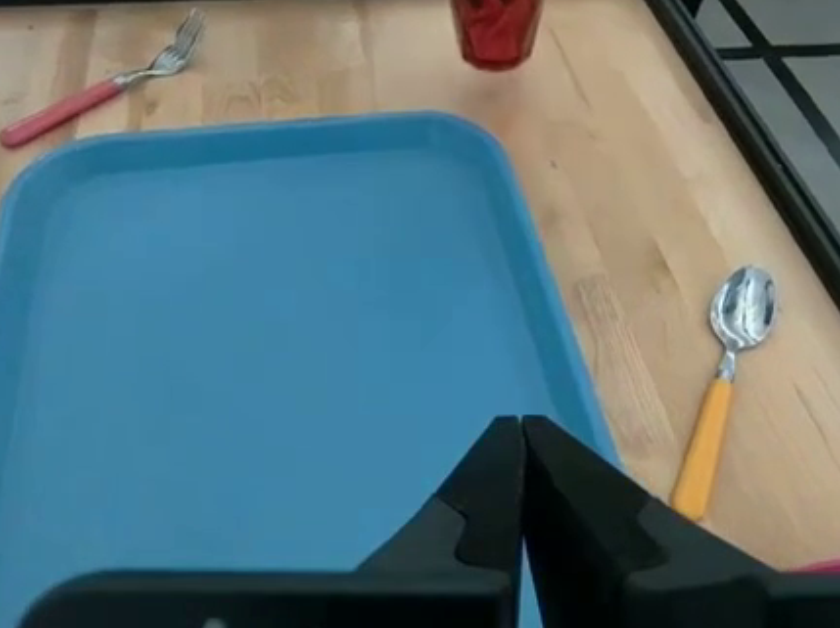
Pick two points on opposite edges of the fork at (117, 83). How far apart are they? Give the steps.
Actual size: about 18.7 cm
Edge pixels: (15, 147), (203, 30)
Size in pixels = sqrt((203 - 15)^2 + (147 - 30)^2) = 221 px
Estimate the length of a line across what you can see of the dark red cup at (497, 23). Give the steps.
Actual size: about 6.4 cm
Edge pixels: (455, 23), (537, 23)
Size in pixels = 537 - 455 = 82 px
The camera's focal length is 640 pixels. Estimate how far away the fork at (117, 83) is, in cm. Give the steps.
Depth = focal length * actual size / size in pixels = 640 * 18.7 / 221 = 54.2 cm
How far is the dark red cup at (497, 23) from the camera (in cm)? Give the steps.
Depth = focal length * actual size / size in pixels = 640 * 6.4 / 82 = 50.0 cm
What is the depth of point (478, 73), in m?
0.557
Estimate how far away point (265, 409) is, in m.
0.365
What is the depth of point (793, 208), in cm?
47.7
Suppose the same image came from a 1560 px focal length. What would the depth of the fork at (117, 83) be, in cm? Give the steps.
Depth = focal length * actual size / size in pixels = 1560 * 18.7 / 221 = 132.0 cm
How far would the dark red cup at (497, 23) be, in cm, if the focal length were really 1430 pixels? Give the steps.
Depth = focal length * actual size / size in pixels = 1430 * 6.4 / 82 = 111.6 cm
